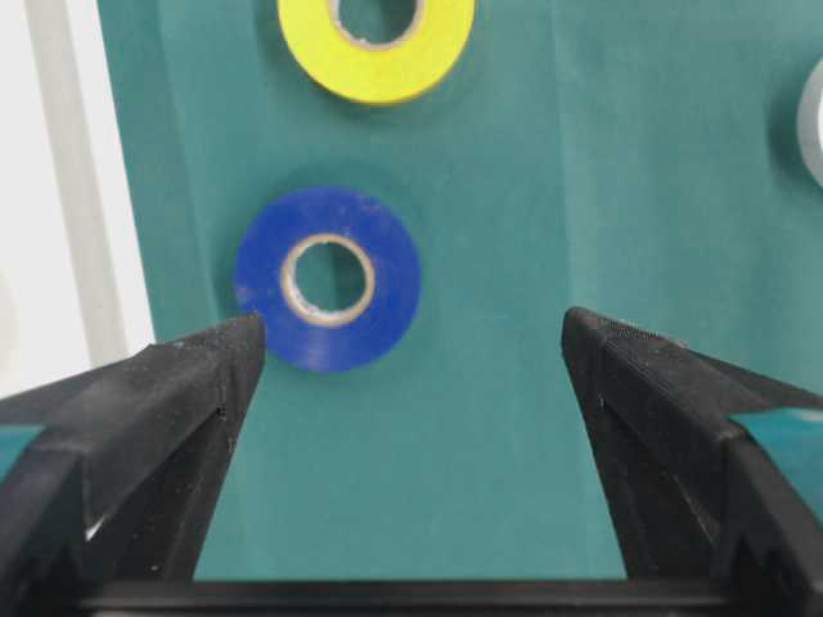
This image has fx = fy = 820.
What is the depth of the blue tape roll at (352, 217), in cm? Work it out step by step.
Physical size ≈ 7.4 cm
Opposite edges: (276, 202), (381, 354)
Size in the image = √((381 - 276)² + (354 - 202)²) = 185 px
Distance = focal length × physical size / size in the image = 820 × 7.4 / 185 = 32.8 cm
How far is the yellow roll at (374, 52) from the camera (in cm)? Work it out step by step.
Physical size ≈ 6.5 cm
Opposite edges: (292, 52), (461, 52)
Size in the image = 461 - 292 = 169 px
Distance = focal length × physical size / size in the image = 820 × 6.5 / 169 = 31.5 cm
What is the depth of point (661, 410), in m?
0.11
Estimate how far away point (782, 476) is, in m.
0.09
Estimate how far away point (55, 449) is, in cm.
9.3
